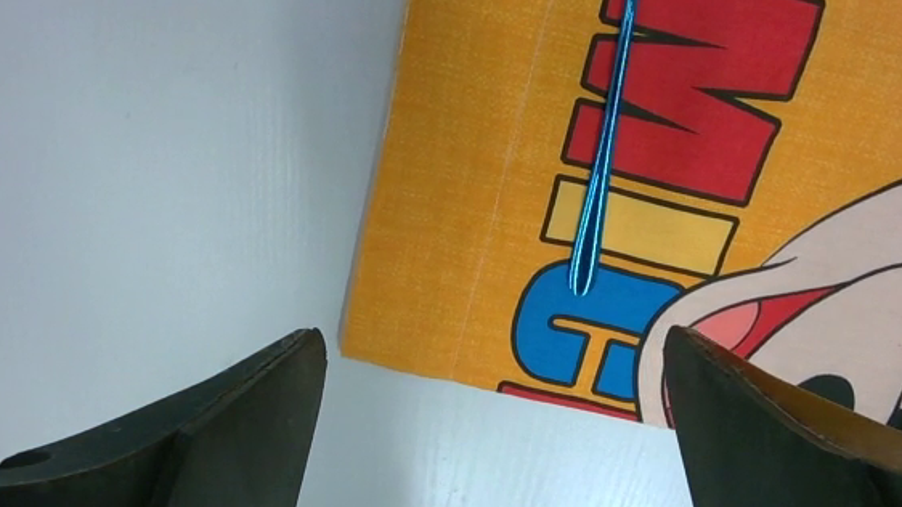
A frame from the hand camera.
Question: Say whether the blue utensil seen at (610, 150) is less than 20 cm from the pincer tips. Return a boolean.
Answer: true

